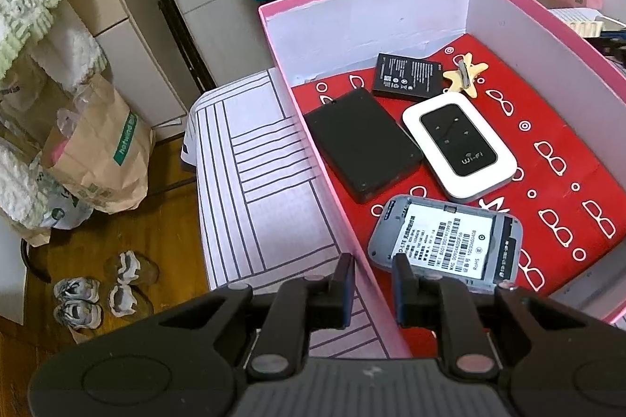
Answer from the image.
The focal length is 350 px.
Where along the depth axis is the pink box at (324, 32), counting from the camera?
29.0 centimeters
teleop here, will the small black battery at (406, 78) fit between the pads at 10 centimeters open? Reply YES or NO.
YES
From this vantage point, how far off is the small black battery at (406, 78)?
32.1 centimeters
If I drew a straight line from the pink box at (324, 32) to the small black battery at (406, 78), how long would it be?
8.7 centimeters
